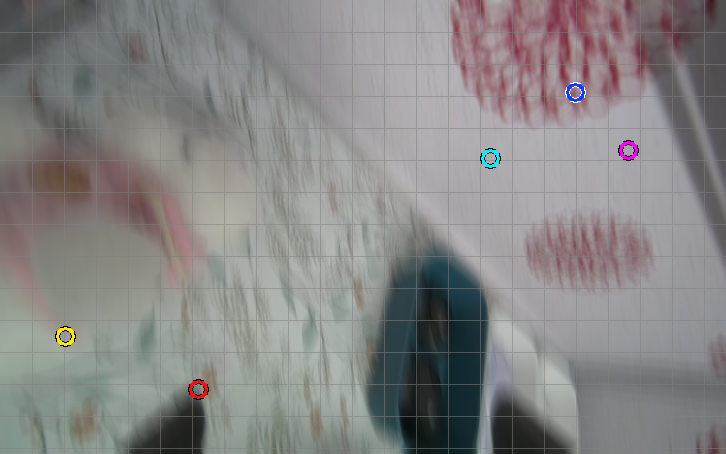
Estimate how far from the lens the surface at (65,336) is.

The distance from the camera to the surface at (65,336) comes out to 161 mm.

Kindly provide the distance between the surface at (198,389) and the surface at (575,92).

distance from the surface at (198,389) to the surface at (575,92) is roughly 488 mm

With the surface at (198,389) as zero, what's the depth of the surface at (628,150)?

Taking the surface at (198,389) as the reference, the surface at (628,150) is farther away by 114 mm.

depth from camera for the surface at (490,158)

The surface at (490,158) lies at roughly 454 mm from the camera.

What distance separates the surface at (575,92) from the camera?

Along the camera's viewing axis, the surface at (575,92) is 354 mm out.

